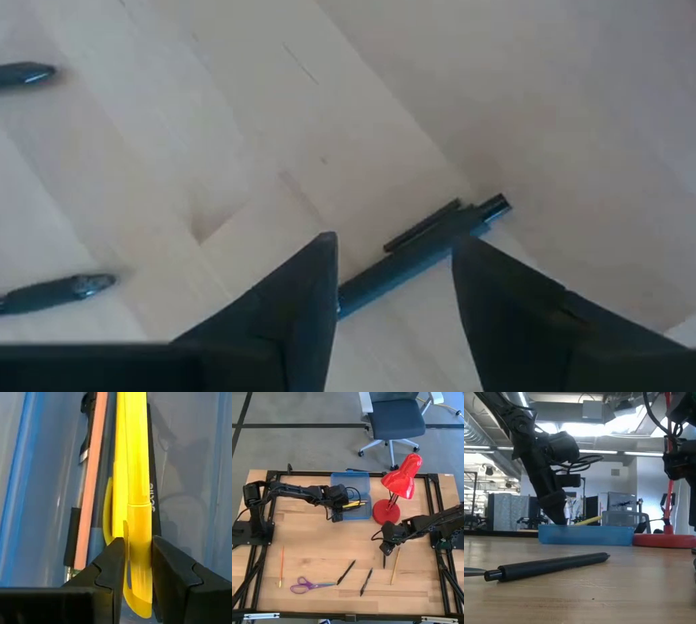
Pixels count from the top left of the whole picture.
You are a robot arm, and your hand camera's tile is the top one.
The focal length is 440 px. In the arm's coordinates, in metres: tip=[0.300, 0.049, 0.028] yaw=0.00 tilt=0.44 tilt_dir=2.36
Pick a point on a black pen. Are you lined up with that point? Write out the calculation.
Black pen: pixel (423, 251)
Where the gripper would land: (429, 226)
Gap right in the picture ~ -0.002 m
Gap up in the picture ~ -0.008 m
Picture right, in the arm's axes = (cos(yaw), sin(yaw)) = (cos(0.00), sin(0.00)) = (1.000, 0.000)
Picture up, in the arm's axes = (-sin(yaw), cos(yaw)) = (0.000, 1.000)
Move = gap right * picture right + gap up * picture up = -0.002 * (1.000, 0.000) + (-0.008) * (0.000, 1.000) = (-0.002, -0.008) m
New position = tip + move = (0.300, 0.049) + (-0.002, -0.008) = (0.298, 0.041) m
Length of the move = sqrt((-0.002)**2 + (-0.008)**2) = 0.008 m
Lined up (within 0.02 m)? 0.008 < 0.02, so yes
